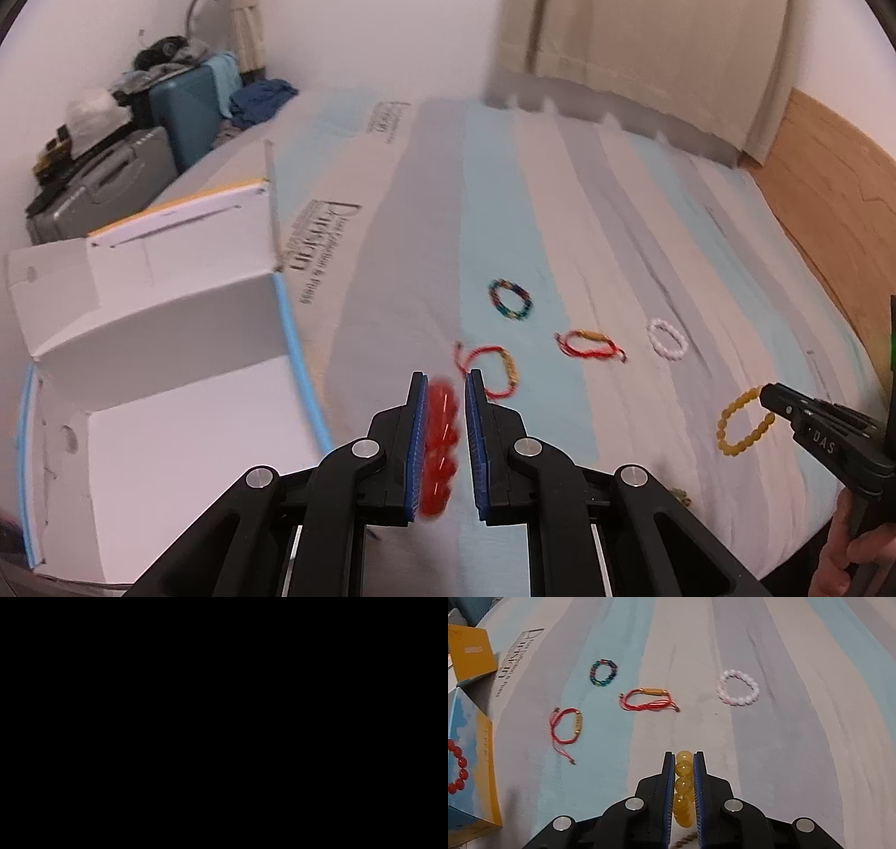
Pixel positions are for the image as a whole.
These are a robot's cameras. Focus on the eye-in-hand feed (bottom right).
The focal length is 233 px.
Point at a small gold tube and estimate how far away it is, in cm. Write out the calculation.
Location: (653, 691)
Opposite edges: (641, 691), (667, 692)
Size in the image = √((667 − 641)² + (692 − 691)²) = 26 px
True size ≈ 4.1 cm
Depth = focal length × true size ÷ size in the image = 233 × 4.1 ÷ 26 = 36.7 cm
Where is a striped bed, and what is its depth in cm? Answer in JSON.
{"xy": [811, 683], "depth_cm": 36.9}
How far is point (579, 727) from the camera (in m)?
0.33
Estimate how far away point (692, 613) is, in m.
0.52
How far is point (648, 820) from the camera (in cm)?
7.1
